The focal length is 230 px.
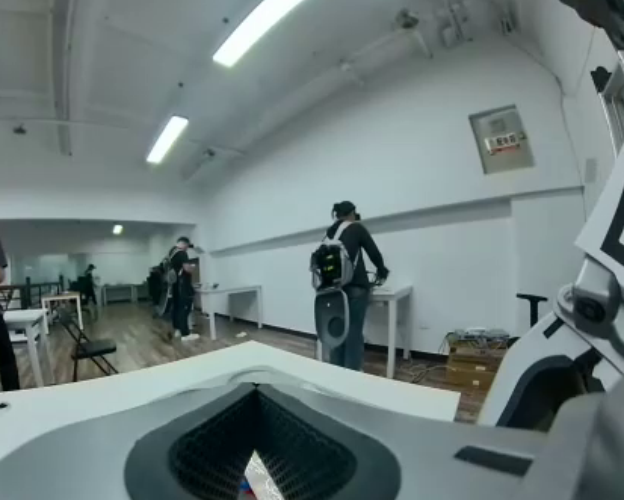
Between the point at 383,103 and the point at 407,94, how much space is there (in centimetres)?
28.8

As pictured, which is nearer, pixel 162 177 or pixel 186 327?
pixel 186 327

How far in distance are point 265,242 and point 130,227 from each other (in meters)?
3.920

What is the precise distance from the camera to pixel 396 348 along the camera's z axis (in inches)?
97.45

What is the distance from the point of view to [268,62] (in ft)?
7.688

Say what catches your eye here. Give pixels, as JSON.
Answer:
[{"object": "thin silvery packet", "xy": [271, 497]}]

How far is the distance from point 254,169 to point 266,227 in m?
1.057

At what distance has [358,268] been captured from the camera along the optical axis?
196.0 cm

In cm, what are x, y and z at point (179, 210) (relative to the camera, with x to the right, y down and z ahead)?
(-283.0, -91.6, 436.9)

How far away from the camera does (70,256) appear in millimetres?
3455

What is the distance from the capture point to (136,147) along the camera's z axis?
3.251 m

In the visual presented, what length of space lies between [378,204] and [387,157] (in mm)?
520

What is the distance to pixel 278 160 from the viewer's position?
340.0 cm

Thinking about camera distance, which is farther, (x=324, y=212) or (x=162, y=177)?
(x=162, y=177)

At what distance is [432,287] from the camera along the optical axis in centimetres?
228.5

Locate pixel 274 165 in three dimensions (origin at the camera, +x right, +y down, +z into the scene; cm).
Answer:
(-55.2, -133.2, 345.7)

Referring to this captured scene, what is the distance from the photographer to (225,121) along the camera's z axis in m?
3.274

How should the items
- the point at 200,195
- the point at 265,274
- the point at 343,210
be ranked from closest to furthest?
the point at 343,210, the point at 265,274, the point at 200,195
